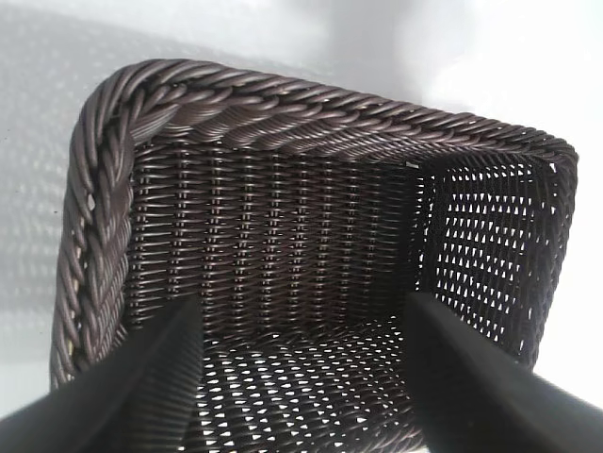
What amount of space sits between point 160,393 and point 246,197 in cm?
22.6

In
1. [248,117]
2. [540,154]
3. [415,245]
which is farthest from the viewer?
[415,245]

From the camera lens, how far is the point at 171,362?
95 millimetres

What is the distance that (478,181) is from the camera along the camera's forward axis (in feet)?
1.196

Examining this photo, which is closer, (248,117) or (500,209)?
(248,117)

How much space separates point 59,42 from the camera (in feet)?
0.846

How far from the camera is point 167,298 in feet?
0.971

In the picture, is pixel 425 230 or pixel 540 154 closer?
pixel 540 154

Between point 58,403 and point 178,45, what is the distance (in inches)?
9.99

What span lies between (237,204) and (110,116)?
0.150 meters

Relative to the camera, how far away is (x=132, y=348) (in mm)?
90

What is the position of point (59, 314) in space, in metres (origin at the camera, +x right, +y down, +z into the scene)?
(-0.088, 0.036, 0.173)

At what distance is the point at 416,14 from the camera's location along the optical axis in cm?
37.1

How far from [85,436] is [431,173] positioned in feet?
1.174

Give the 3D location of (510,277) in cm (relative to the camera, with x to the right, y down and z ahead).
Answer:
(14.1, 4.5, 34.1)

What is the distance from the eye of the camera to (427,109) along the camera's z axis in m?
0.243

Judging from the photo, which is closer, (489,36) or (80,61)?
(80,61)

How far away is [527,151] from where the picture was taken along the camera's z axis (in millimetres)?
291

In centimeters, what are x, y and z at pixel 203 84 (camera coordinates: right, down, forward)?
(-3.8, -4.7, 17.6)

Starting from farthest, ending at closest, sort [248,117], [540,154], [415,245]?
[415,245] → [540,154] → [248,117]

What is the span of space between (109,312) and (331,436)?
0.464 feet

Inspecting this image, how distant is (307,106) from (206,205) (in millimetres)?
118

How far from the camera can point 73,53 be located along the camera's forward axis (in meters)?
0.262
